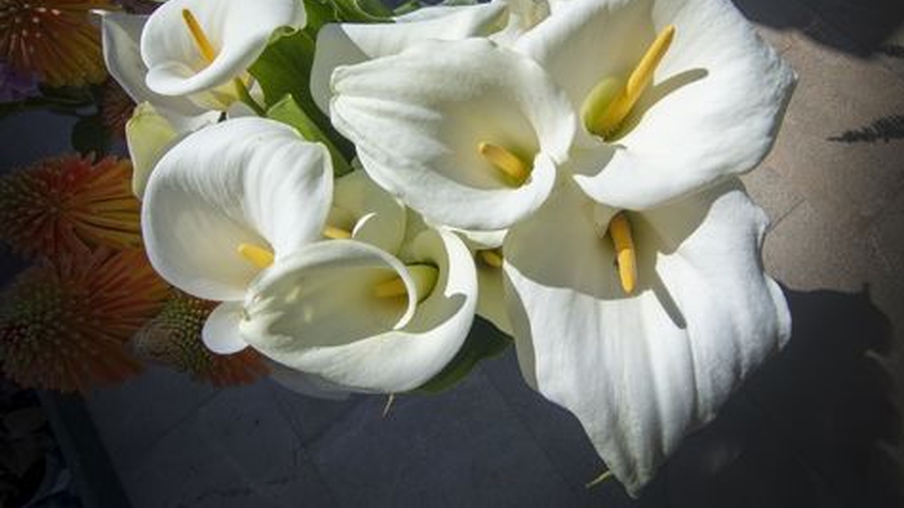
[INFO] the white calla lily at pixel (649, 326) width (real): 128 millimeters.
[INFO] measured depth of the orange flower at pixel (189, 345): 659 millimeters.
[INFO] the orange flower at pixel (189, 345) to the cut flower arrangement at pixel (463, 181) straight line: 199 millimeters.
